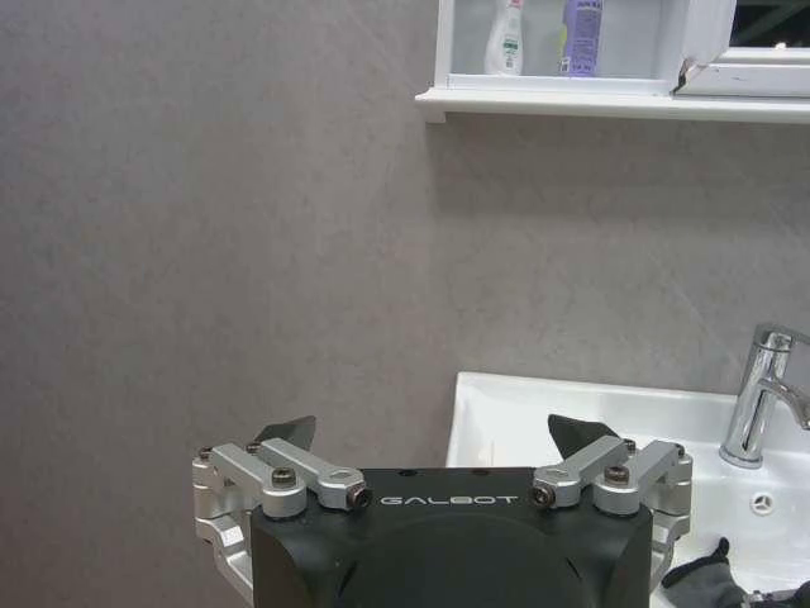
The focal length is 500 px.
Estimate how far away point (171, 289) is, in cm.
80.4
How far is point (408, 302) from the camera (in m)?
0.758
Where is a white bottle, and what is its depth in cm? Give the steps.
Pixel: (504, 50)
Opposite edges: (490, 37), (522, 38)
Size in the image = √((522 − 490)² + (38 − 37)²) = 32 px
Actual size ≈ 3.9 cm
Depth = focal length × actual size / size in the image = 500 × 3.9 / 32 = 60.9 cm
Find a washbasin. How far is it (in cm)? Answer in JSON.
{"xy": [757, 507], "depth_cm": 62.2}
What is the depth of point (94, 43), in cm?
73.5
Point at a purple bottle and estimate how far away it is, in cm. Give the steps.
Pixel: (580, 31)
Opposite edges: (563, 36), (599, 39)
Size in the image = √((599 − 563)² + (39 − 36)²) = 36 px
Actual size ≈ 4.3 cm
Depth = focal length × actual size / size in the image = 500 × 4.3 / 36 = 59.7 cm
